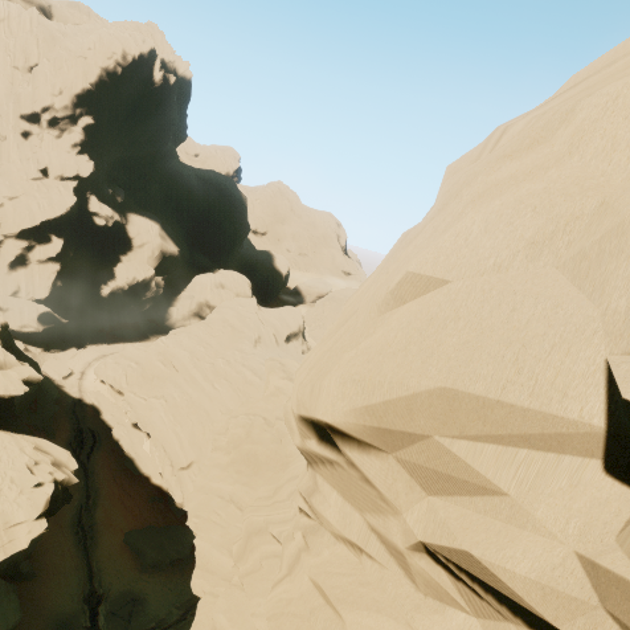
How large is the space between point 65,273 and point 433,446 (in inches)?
2457

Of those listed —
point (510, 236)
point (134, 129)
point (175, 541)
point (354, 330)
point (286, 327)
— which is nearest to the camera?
point (510, 236)

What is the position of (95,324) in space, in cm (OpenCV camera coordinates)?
(-3326, 160, 6103)

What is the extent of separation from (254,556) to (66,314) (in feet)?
184

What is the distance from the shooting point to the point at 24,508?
52.5 ft

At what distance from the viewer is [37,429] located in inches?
1530

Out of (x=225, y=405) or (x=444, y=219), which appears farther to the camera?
(x=225, y=405)

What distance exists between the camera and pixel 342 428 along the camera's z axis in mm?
5646

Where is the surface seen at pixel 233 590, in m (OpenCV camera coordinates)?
(-2.71, 9.16, 13.28)

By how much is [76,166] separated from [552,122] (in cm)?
6802

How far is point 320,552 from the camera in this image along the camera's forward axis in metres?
7.61

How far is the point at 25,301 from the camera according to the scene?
52.0 m

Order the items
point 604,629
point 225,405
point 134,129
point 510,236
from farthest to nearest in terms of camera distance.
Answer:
point 134,129, point 225,405, point 510,236, point 604,629

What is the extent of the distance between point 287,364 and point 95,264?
49.0 m

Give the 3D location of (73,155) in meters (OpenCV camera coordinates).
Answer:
(-34.98, -22.86, 59.30)

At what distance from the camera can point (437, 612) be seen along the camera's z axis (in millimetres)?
5337

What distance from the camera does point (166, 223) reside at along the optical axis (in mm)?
72987

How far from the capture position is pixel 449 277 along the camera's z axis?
4691 millimetres

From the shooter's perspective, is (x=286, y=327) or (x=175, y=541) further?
(x=286, y=327)

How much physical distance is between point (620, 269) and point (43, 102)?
72432 millimetres

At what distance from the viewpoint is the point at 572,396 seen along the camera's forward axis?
353cm

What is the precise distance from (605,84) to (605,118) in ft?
1.98

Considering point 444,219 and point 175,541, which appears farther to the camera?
point 175,541
